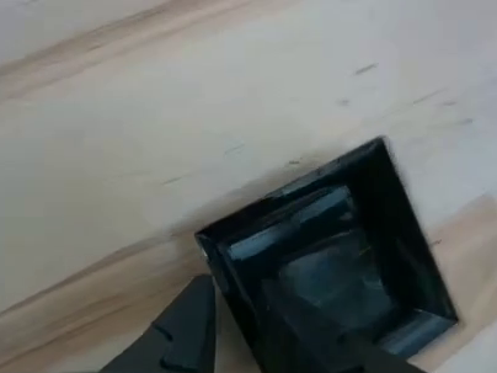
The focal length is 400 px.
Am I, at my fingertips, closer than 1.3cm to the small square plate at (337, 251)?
Nope.
